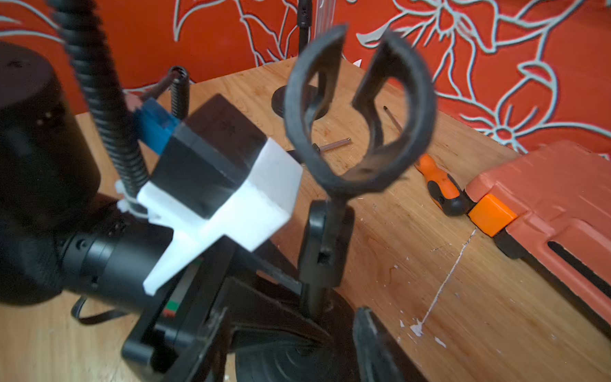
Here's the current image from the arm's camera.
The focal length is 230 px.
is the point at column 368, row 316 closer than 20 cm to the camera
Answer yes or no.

yes

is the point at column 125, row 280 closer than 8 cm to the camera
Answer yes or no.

no

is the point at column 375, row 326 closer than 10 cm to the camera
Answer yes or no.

yes

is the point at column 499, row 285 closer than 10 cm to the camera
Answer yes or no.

no

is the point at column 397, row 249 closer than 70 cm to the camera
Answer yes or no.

yes

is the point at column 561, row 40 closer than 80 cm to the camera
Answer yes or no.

yes

